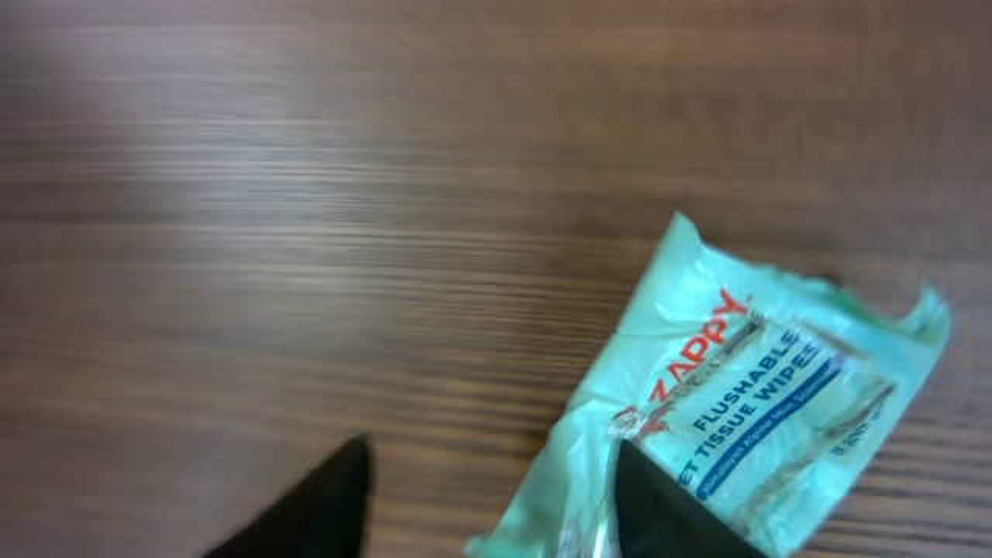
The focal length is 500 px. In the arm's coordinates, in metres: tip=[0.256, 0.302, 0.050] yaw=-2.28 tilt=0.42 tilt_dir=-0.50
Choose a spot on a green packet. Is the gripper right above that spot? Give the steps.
Green packet: at (755, 378)
Where the gripper would land: (511, 384)
Offset right in the image ≈ 0.072 m
Offset up in the image ≈ 0.005 m
Image right, in the arm's axes = (cos(yaw), sin(yaw)) = (cos(-2.28), sin(-2.28)) = (-0.651, -0.759)
Image up, in the arm's axes = (-sin(yaw), cos(yaw)) = (0.759, -0.651)
Move = offset right · image right + offset up · image up = 0.072 · (-0.651, -0.759) + 0.005 · (0.759, -0.651) = (-0.043, -0.058) m
New position = tip + move = (0.256, 0.302) + (-0.043, -0.058) = (0.213, 0.244) m
Distance to move = √((-0.043)² + (-0.058)²) = 0.072 m
Lined up (within 0.02 m)? 0.072 ≥ 0.02, so no
